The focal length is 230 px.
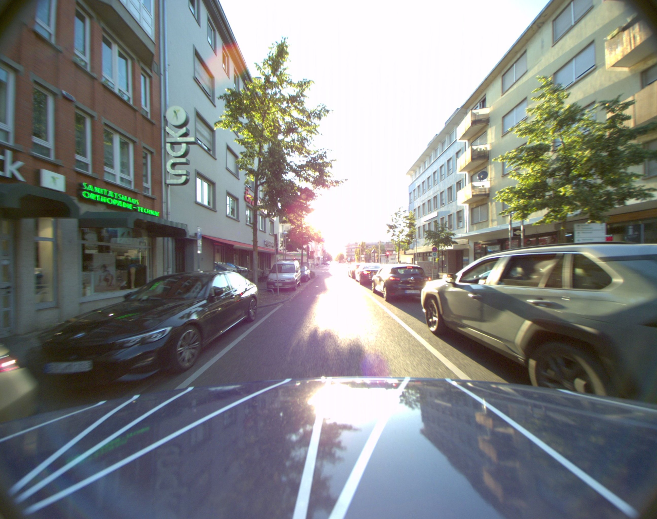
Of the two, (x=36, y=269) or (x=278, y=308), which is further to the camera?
(x=278, y=308)

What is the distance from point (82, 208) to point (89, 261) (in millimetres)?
1666

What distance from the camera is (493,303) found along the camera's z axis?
2967 mm

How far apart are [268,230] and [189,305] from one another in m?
20.8

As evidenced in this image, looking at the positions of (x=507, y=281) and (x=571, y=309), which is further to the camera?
(x=507, y=281)

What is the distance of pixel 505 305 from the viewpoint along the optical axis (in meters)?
2.79

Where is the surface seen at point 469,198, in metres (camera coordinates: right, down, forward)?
(12.13, -5.48, 19.97)

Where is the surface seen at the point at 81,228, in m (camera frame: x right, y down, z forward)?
(-6.45, -0.87, 6.00)

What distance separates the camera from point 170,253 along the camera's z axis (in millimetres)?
9639

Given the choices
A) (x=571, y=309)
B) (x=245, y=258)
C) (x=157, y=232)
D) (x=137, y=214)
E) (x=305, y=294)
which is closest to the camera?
(x=571, y=309)

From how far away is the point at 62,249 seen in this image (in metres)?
5.74

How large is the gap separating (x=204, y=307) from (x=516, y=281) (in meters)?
4.83

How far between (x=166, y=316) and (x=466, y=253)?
24.8 meters

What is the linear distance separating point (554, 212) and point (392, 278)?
6.95m

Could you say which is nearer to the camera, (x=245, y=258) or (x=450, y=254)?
(x=245, y=258)

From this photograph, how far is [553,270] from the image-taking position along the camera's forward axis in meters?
2.44

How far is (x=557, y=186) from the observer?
313 inches

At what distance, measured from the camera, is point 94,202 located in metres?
6.40

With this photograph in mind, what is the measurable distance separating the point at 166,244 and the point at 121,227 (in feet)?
11.7

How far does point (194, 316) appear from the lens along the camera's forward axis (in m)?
3.79

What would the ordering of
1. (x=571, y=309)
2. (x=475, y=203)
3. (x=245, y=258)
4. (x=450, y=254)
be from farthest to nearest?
(x=450, y=254)
(x=475, y=203)
(x=245, y=258)
(x=571, y=309)

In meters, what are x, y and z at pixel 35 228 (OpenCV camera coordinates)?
(-7.14, -0.82, 5.59)

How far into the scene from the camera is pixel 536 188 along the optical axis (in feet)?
29.5
